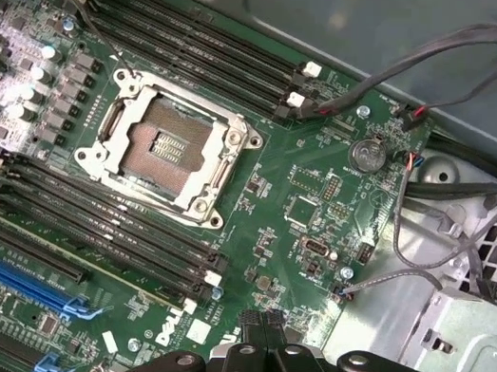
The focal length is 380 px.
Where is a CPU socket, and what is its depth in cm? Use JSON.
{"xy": [166, 148], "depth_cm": 23.4}
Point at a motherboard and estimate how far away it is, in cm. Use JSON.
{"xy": [137, 194], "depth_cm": 23.5}
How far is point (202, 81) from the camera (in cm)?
23.3
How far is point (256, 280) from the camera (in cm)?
23.6
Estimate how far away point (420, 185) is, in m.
0.243
